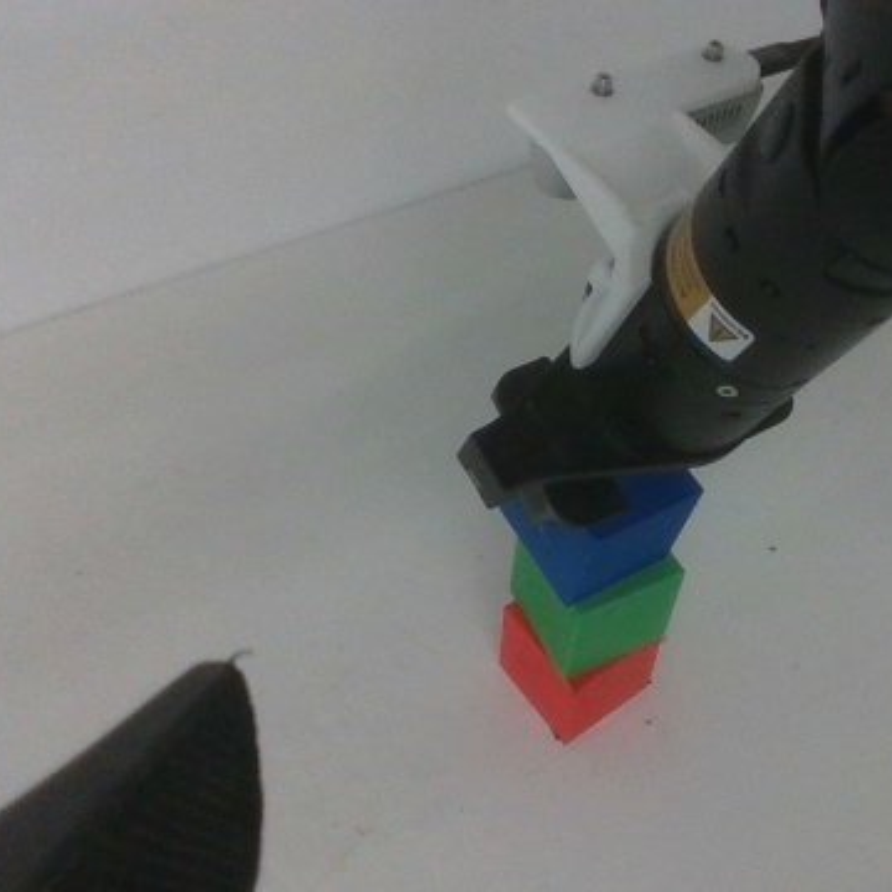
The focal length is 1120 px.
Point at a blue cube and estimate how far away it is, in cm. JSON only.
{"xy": [588, 556], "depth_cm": 40.3}
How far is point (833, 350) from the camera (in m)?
0.283
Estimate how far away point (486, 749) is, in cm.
49.9
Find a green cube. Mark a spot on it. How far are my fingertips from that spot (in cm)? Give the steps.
Where the fingertips would meet: at (599, 739), depth ~ 11.9 cm
Green cube: at (598, 630), depth ~ 44.3 cm
Forward = object depth - fingertip depth = 44.3 - 11.9 = 32.4 cm
Right of the fingertips ~ 1.1 cm
Down from the fingertips ~ 4.2 cm
Distance = sqrt(forward**2 + right**2 + down**2) = sqrt(32.4**2 + 1.1**2 + 4.2**2) = 32.7 cm
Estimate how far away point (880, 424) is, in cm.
65.0
